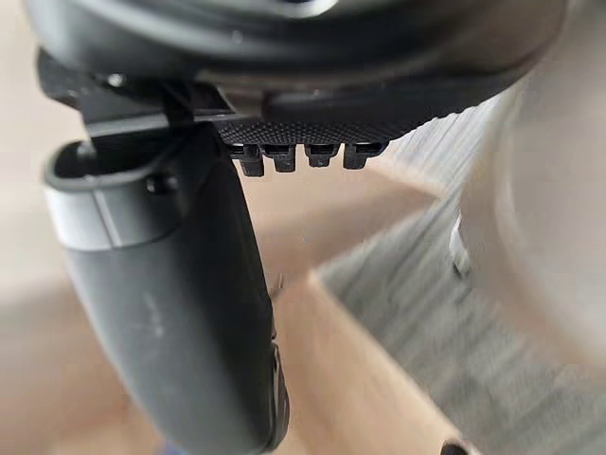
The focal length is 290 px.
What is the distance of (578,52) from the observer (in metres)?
0.13

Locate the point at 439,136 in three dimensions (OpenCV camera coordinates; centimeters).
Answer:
(31.4, -22.1, 68.3)

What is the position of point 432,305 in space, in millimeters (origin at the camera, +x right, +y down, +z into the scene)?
(299, 181, 688)

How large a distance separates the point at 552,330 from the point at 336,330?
661 millimetres

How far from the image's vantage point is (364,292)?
0.80m

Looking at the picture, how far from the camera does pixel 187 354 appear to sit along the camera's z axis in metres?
0.05

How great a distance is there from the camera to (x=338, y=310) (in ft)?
2.72

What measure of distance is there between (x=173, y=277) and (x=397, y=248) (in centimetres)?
74.4

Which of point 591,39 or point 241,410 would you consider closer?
point 241,410

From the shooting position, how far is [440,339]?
2.213 ft

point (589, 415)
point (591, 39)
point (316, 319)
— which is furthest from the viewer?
point (316, 319)

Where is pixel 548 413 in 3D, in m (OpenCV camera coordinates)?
(0.468, 0.356, 0.546)

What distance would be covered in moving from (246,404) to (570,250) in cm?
17.3

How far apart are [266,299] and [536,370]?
2.373 feet

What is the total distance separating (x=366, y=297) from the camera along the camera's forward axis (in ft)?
2.61

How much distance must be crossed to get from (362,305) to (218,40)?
2.670 ft

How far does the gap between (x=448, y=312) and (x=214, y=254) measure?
728 millimetres

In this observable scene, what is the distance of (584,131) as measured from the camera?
137 mm

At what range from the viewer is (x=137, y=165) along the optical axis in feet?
0.14

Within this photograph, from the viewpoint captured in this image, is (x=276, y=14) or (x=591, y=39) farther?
(x=591, y=39)

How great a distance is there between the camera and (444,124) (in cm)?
67.5

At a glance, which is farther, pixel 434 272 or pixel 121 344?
pixel 434 272

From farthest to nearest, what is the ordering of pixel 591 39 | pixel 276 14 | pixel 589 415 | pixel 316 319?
pixel 316 319
pixel 589 415
pixel 591 39
pixel 276 14
